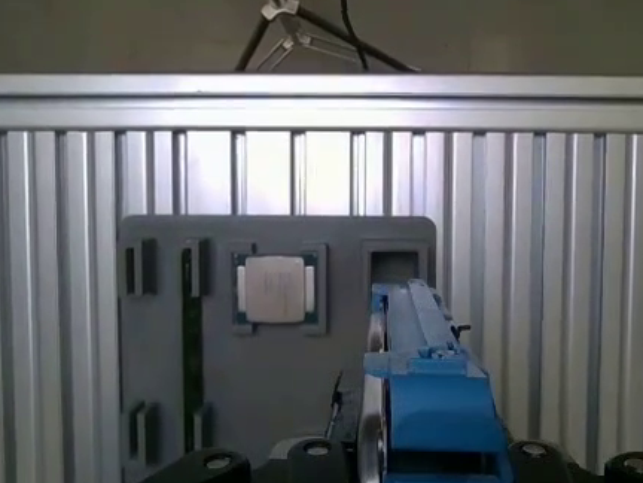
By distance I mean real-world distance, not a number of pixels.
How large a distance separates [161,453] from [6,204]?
0.647 feet

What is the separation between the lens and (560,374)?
0.38 meters

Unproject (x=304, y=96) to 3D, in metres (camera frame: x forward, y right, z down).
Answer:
(0.388, -0.011, -0.095)

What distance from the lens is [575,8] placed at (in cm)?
114.3

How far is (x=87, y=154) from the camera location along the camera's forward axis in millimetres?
402

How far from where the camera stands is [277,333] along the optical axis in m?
0.39

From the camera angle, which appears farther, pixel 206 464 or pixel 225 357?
pixel 225 357

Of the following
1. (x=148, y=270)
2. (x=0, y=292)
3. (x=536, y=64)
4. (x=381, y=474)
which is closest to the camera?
(x=381, y=474)

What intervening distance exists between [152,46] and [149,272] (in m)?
0.95

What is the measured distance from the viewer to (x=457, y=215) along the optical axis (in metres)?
0.38

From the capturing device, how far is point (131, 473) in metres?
0.40

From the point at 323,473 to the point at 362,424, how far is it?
20 millimetres

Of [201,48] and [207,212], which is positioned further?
[201,48]

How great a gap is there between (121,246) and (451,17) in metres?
0.99

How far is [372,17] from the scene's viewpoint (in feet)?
3.84

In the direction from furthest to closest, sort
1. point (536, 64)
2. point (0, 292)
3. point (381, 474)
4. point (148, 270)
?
point (536, 64) > point (0, 292) > point (148, 270) > point (381, 474)

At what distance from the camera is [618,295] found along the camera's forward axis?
378mm

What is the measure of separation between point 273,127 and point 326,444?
296mm

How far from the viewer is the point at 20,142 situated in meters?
0.40

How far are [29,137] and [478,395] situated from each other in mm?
381

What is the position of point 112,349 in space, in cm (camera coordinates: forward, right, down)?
(40.6, -14.0, 7.2)

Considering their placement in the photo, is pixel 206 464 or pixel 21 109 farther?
pixel 21 109

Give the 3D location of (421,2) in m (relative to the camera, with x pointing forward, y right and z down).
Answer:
(1.163, 0.202, -0.480)
